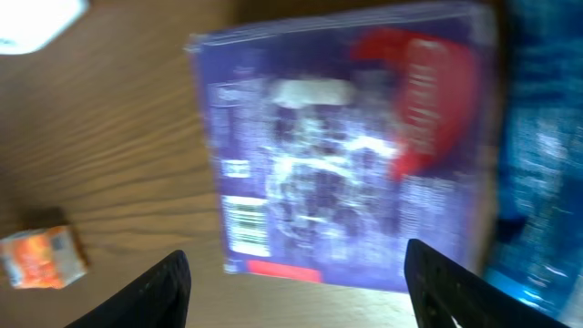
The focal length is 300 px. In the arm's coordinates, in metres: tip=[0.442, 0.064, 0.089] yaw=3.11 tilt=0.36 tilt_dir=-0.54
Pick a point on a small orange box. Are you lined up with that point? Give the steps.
Small orange box: at (41, 256)
Going straight down, the gripper lands at: (318, 217)
Error right in the picture ≈ -0.257 m
Error up in the picture ≈ -0.091 m
Picture right, in the arm's axes = (cos(yaw), sin(yaw)) = (cos(3.11), sin(3.11)) = (-1.000, 0.032)
Picture up, in the arm's axes = (-sin(yaw), cos(yaw)) = (-0.032, -1.000)
Move = error right × picture right + error up × picture up = -0.257 × (-1.000, 0.032) + (-0.091) × (-0.032, -1.000) = (0.260, 0.083) m
New position = tip + move = (0.442, 0.064) + (0.260, 0.083) = (0.702, 0.147) m
Length of the move = √(0.260² + 0.083²) = 0.273 m
Lined up (within 0.02 m)? 0.273 ≥ 0.02, so no
